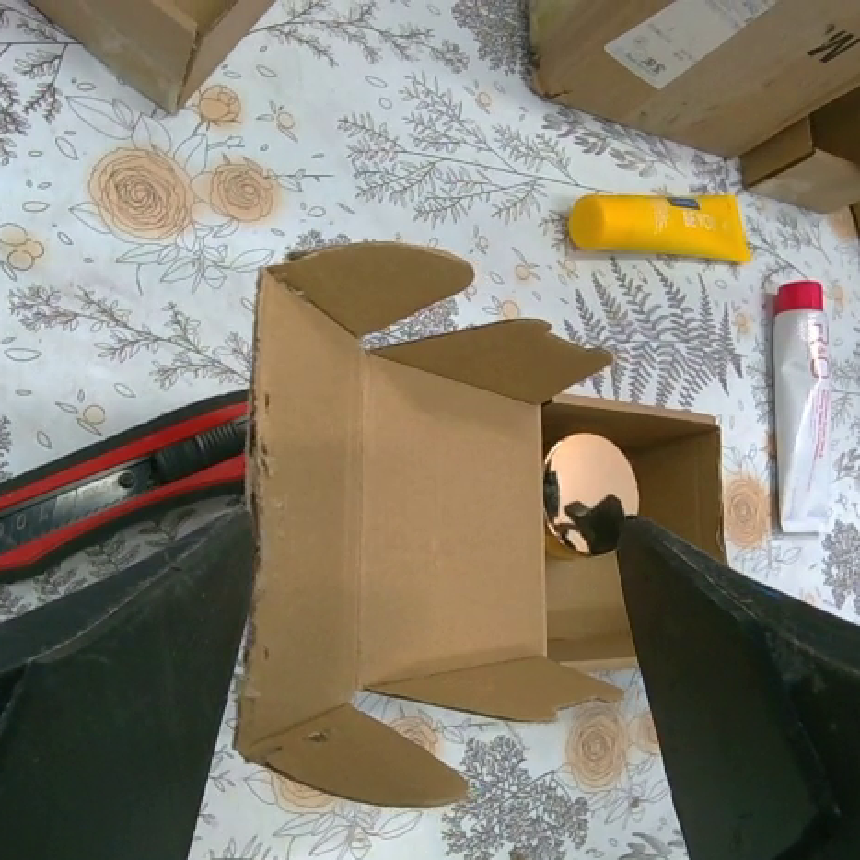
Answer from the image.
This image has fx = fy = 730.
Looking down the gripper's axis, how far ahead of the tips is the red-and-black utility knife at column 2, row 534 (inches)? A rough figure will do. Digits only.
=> 2
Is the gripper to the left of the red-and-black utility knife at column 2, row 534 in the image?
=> no
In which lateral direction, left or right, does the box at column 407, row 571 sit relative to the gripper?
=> left
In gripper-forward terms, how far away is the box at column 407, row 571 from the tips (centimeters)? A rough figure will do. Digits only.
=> 3
